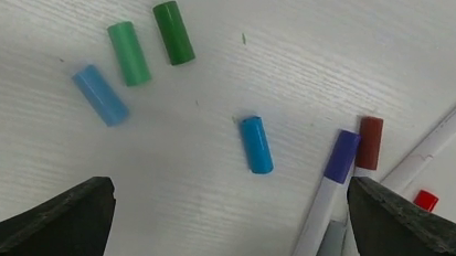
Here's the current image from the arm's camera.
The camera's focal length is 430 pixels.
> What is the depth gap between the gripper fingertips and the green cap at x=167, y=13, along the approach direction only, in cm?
9.6 centimetres
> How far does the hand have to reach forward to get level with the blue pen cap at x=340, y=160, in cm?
6.6 centimetres
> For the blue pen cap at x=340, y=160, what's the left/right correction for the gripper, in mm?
Right: 60 millimetres
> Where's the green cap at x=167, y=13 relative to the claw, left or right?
Left
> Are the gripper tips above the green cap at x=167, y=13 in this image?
No
